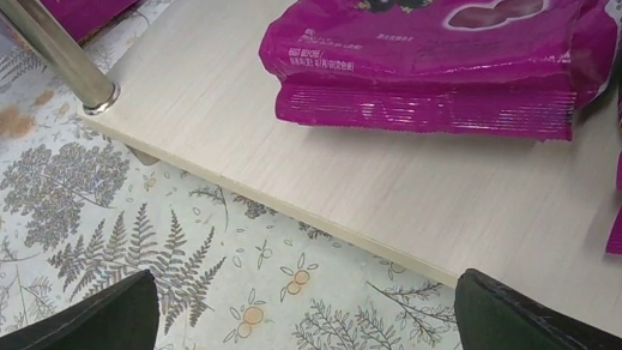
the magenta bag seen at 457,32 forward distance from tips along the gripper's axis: 10.5 cm
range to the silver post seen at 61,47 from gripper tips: 26.8 cm
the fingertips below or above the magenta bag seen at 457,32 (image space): Below
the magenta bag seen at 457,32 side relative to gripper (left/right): Right
